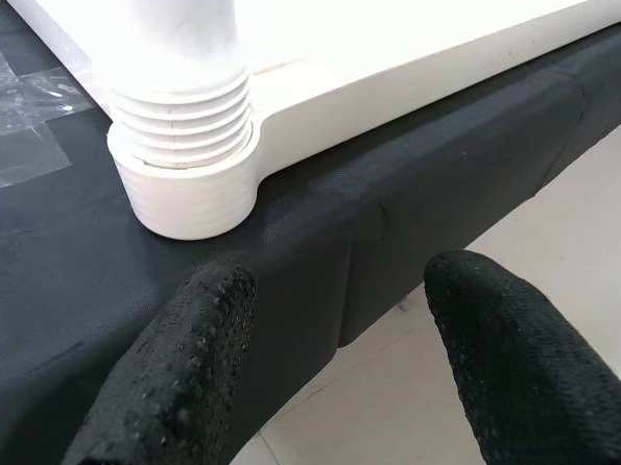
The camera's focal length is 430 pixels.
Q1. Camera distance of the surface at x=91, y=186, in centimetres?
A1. I'd say 19.0 centimetres.

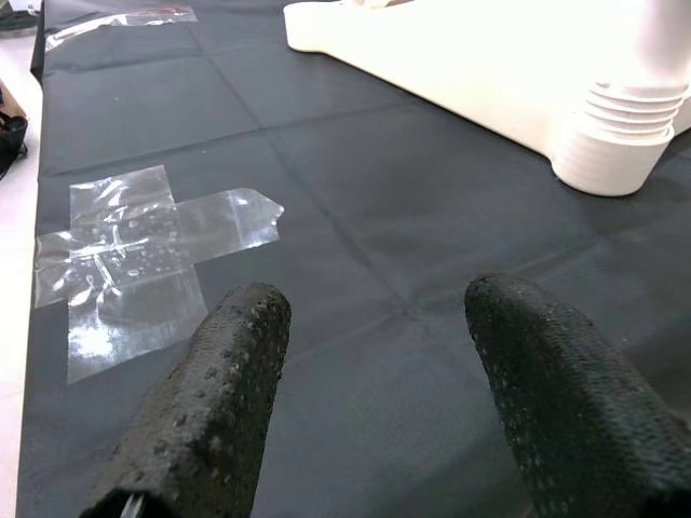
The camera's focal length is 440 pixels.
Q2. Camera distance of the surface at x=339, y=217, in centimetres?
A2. I'd say 23.8 centimetres.

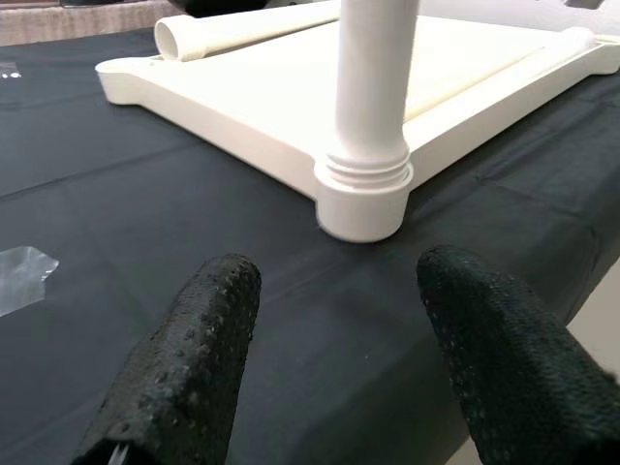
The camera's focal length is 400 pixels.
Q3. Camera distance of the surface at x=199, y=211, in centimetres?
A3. I'd say 25.4 centimetres.

